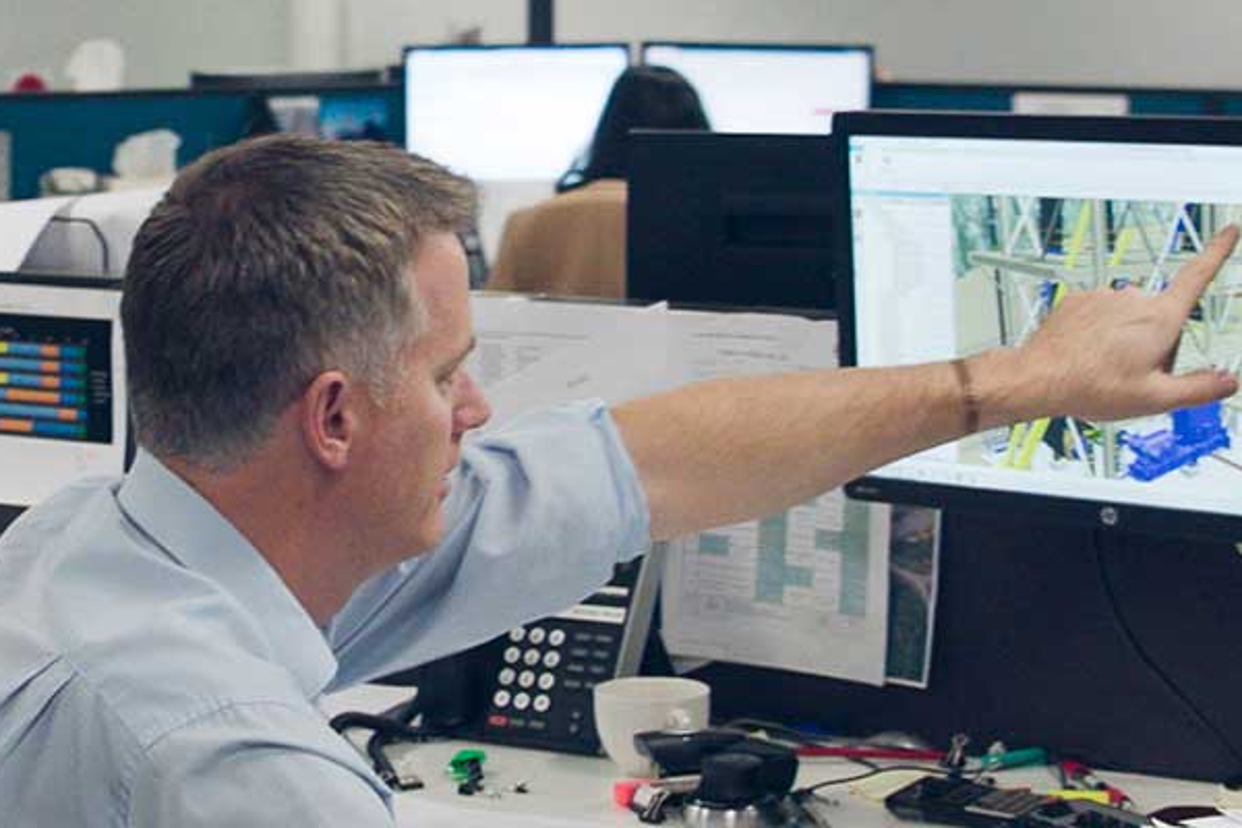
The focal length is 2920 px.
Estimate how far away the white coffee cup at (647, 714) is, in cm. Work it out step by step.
Edges: (592, 718), (710, 718)
Real span parallel to the image plane ≈ 8.9 cm
Span in pixels = 710 - 592 = 118 px
Distance = focal length * real span / span in pixels = 2920 * 8.9 / 118 = 220.2 cm
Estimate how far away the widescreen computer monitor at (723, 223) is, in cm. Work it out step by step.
Edges: (627, 223), (845, 223)
Real span parallel to the image plane ≈ 18.1 cm
Span in pixels = 845 - 627 = 218 px
Distance = focal length * real span / span in pixels = 2920 * 18.1 / 218 = 242.4 cm
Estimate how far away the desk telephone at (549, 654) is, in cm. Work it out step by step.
Edges: (415, 725), (655, 602)
Real span parallel to the image plane ≈ 21.4 cm
Span in pixels = sqrt((655 - 415)^2 + (725 - 602)^2) = 270 px
Distance = focal length * real span / span in pixels = 2920 * 21.4 / 270 = 231.4 cm
